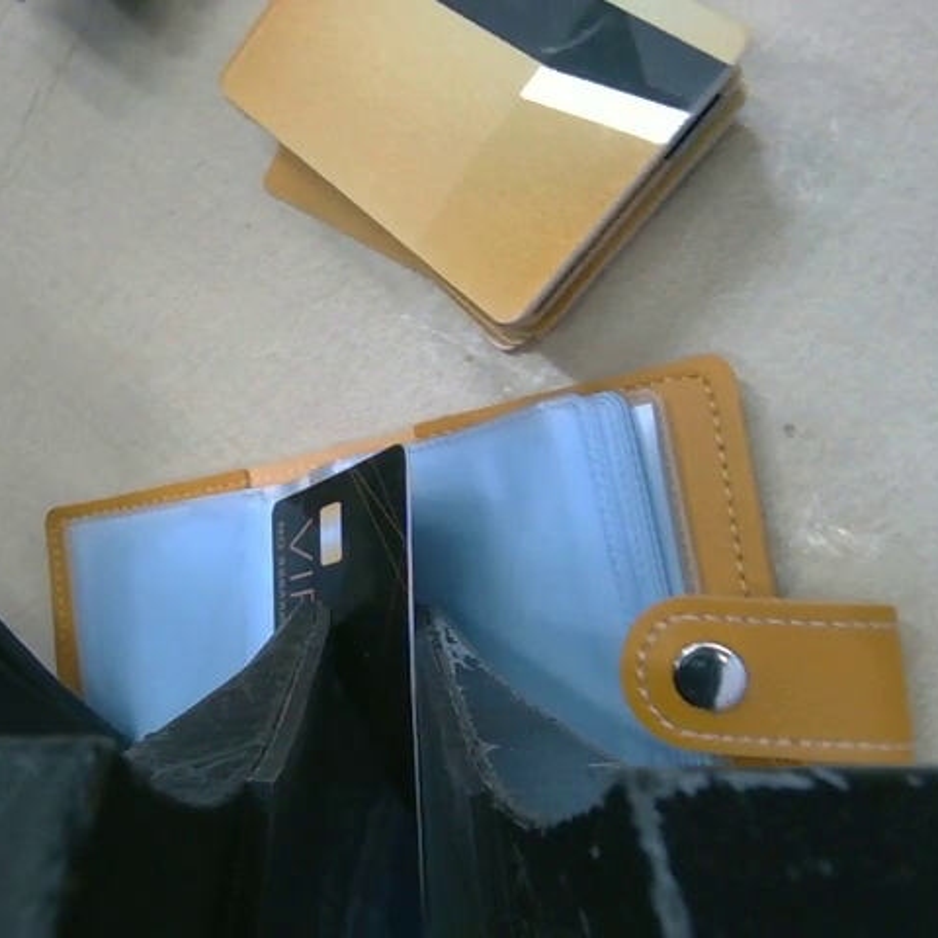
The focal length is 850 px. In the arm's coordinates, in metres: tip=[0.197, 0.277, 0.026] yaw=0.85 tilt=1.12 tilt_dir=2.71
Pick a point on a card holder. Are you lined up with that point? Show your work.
Card holder: at (821, 712)
Spot straight below the gripper: (421, 635)
Error right in the picture ≈ 0.069 m
Error up in the picture ≈ -0.013 m
Picture right, in the arm's axes = (cos(yaw), sin(yaw)) = (cos(0.85), sin(0.85)) = (0.660, 0.751)
Picture up, in the arm's axes = (-sin(yaw), cos(yaw)) = (-0.751, 0.660)
Move = error right × picture right + error up × picture up = 0.069 × (0.660, 0.751) + (-0.013) × (-0.751, 0.660) = (0.055, 0.043) m
Target = tip + move = (0.197, 0.277) + (0.055, 0.043) = (0.252, 0.320) m
Distance to move = √(0.055² + 0.043²) = 0.070 m
Lined up (within 0.02 m)? 0.070 ≥ 0.02, so no
